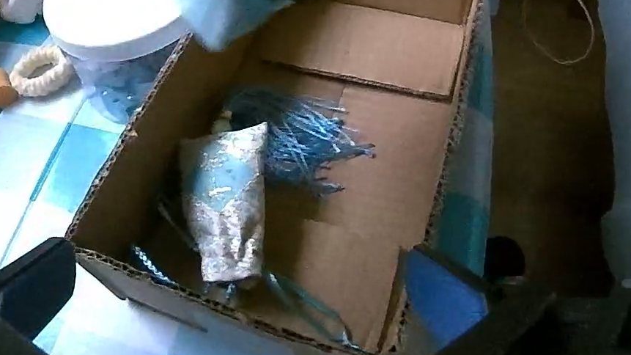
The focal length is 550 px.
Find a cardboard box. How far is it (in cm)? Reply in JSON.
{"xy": [408, 29], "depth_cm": 32.4}
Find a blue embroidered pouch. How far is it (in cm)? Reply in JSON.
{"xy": [229, 198], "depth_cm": 23.9}
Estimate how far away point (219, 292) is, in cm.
23.1
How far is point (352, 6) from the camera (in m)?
0.339
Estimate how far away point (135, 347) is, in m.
0.239
